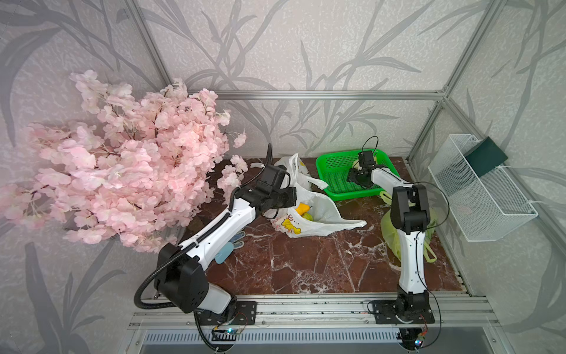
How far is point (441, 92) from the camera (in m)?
0.952
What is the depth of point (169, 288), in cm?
44.5
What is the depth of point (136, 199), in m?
0.515
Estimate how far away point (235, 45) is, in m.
0.830
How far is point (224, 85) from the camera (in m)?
0.949
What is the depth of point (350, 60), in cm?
87.5
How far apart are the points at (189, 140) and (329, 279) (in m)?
0.679
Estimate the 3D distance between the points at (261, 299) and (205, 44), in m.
0.978
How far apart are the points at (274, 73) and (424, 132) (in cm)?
79.8
